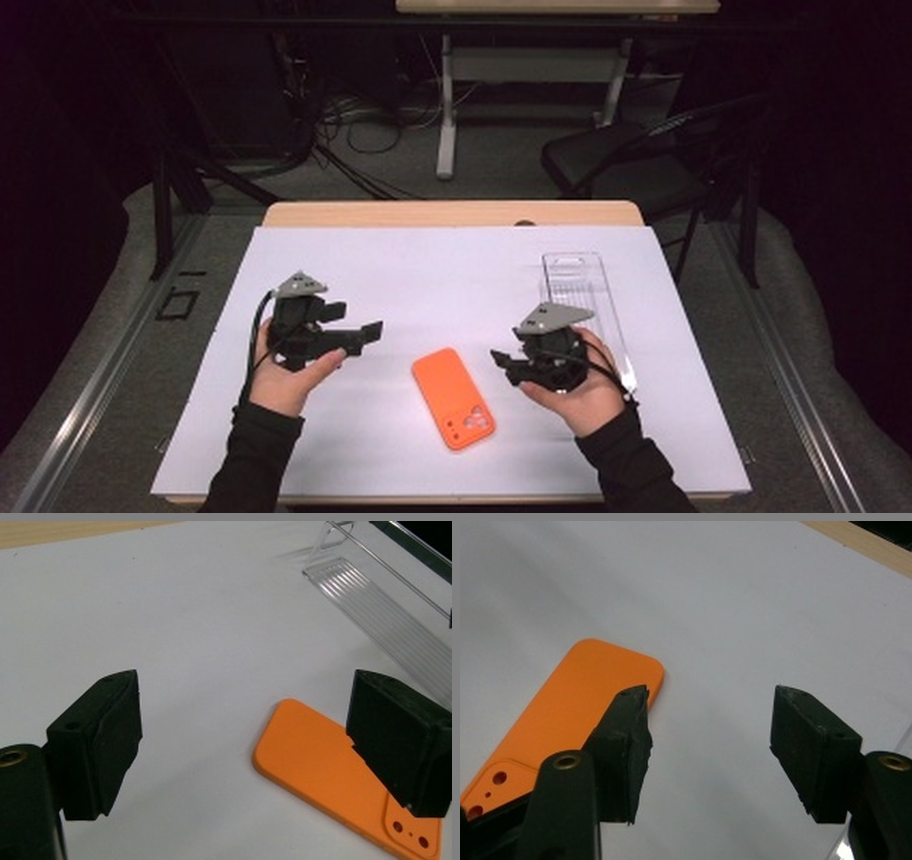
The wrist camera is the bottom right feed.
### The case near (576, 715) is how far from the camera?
0.201 m

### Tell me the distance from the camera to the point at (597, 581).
0.289 m

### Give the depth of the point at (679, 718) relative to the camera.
0.217 m

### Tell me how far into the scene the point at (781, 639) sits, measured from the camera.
0.267 m

